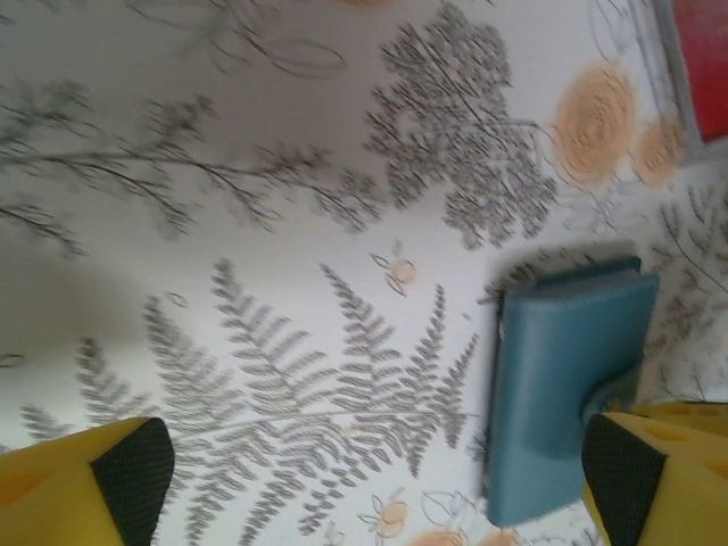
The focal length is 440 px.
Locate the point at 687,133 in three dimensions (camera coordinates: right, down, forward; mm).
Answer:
(131, -57, 179)

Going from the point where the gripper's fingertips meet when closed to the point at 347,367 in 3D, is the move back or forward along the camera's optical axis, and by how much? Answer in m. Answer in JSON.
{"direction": "forward", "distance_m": 0.051}

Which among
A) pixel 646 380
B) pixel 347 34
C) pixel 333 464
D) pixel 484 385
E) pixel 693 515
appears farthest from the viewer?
pixel 646 380

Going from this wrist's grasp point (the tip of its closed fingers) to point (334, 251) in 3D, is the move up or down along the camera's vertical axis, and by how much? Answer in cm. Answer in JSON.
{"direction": "up", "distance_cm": 4.1}

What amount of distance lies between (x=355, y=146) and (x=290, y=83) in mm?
24

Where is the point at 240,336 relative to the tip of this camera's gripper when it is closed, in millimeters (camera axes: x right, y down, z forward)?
(-38, -17, 32)

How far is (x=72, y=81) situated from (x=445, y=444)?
0.17m

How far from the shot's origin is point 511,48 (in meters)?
0.14

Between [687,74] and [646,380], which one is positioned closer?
[687,74]

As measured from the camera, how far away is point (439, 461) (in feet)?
0.58

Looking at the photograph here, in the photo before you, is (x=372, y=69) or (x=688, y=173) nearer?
(x=372, y=69)

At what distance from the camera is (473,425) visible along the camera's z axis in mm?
180

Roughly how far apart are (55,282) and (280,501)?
0.320ft

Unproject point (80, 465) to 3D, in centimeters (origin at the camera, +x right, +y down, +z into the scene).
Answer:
(-4.5, 3.0, 6.9)

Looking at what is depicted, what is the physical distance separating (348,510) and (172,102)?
0.15 m

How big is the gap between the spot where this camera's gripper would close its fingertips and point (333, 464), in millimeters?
69

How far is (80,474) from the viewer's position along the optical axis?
0.07m

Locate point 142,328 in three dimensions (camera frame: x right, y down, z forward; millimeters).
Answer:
(-58, 14, 113)

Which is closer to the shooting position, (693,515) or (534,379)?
(693,515)

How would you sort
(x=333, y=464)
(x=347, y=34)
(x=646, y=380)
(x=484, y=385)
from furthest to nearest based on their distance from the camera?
(x=646, y=380) > (x=484, y=385) > (x=333, y=464) > (x=347, y=34)

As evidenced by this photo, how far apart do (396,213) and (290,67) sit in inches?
1.98

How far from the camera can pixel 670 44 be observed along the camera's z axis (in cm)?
15.9

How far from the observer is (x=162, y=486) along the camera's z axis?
0.09 m

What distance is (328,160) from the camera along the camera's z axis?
122mm

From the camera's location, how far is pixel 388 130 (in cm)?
12.7

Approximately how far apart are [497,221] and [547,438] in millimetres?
90

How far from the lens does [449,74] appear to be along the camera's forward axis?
5.15 inches
